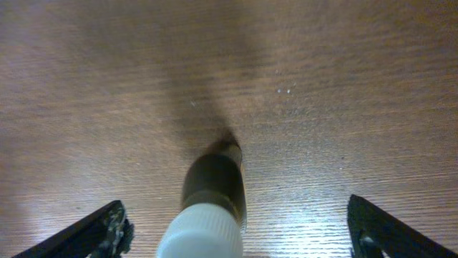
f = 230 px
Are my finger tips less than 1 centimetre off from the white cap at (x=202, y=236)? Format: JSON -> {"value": false}
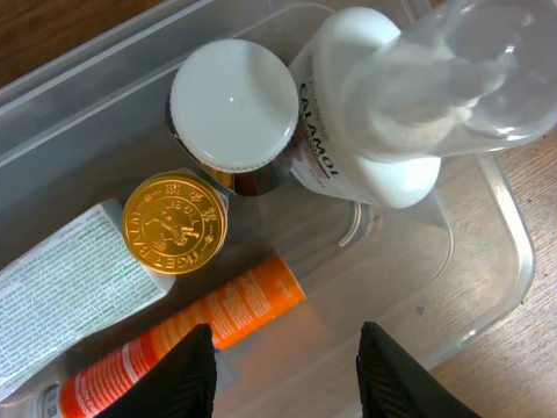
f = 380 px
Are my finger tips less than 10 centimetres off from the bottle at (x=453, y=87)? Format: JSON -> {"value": true}
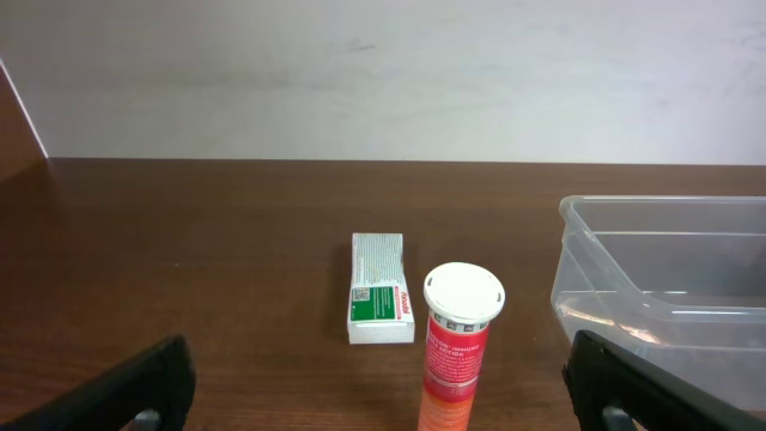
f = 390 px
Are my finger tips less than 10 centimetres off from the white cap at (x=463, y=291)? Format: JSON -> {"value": true}
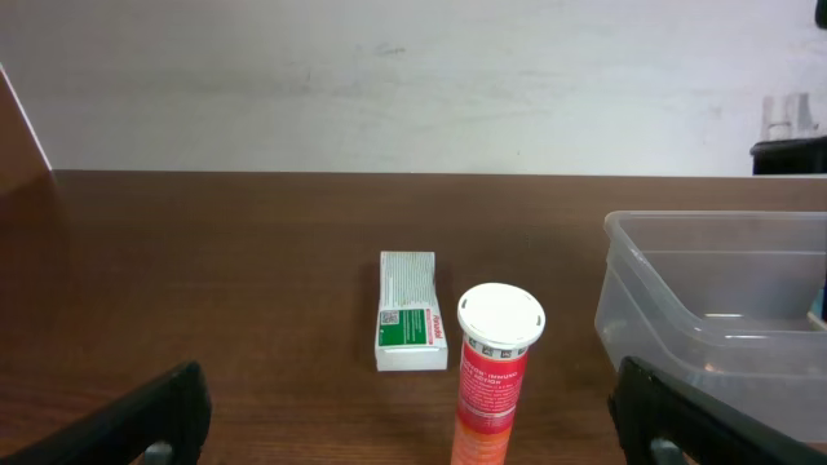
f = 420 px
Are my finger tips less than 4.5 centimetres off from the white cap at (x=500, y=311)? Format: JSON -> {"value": false}
